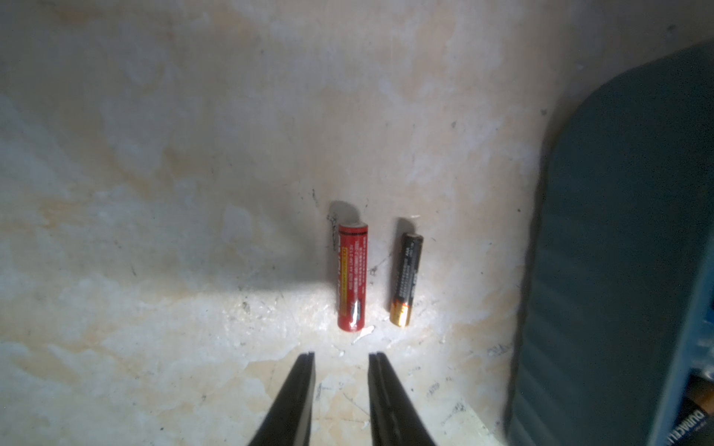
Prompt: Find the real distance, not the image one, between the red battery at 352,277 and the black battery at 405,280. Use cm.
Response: 2.6

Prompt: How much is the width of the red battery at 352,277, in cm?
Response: 1.2

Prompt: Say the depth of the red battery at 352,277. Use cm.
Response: 11.1

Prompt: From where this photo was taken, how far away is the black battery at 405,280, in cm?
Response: 11.7

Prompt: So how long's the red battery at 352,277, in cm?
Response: 4.7

